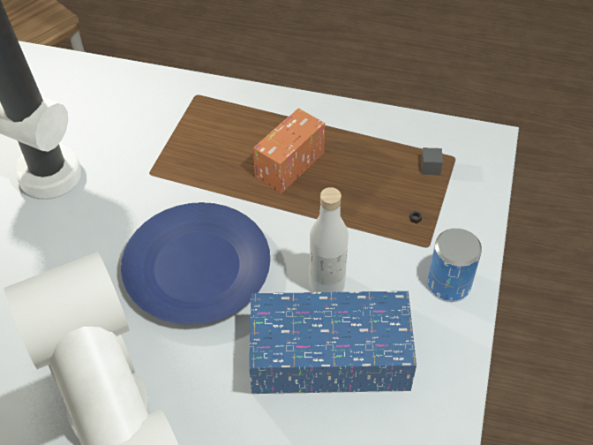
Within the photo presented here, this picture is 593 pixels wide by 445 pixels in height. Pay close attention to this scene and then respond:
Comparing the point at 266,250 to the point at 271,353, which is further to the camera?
the point at 266,250

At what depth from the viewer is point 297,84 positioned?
2791mm

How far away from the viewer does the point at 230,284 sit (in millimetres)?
1413

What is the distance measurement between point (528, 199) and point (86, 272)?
6.126 ft

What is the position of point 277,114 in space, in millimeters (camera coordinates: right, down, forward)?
(-37, -212, 1661)

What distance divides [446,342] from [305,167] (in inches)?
16.79

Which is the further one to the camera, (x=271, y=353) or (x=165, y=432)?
(x=271, y=353)

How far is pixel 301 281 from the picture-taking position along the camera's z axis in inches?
55.94

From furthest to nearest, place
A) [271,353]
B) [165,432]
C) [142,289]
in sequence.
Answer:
[142,289], [271,353], [165,432]

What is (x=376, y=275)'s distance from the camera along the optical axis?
1.426 metres

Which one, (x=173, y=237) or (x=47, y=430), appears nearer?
(x=47, y=430)

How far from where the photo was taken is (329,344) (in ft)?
4.107

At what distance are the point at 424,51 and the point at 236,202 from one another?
5.138ft

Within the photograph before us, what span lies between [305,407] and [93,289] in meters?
0.534

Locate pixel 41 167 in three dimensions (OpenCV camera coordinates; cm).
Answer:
(-44.7, -9.7, 149.9)

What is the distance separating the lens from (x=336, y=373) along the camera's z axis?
124.5 cm

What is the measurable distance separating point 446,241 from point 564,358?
3.274 ft

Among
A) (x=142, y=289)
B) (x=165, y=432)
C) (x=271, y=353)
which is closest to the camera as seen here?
(x=165, y=432)

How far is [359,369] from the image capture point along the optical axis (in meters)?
1.237

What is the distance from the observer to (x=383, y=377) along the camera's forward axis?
125.8cm

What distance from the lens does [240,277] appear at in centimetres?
141.8

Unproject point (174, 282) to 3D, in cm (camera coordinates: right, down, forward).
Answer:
(-20.4, 10.1, 141.6)

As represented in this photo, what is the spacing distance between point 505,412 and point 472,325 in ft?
2.628
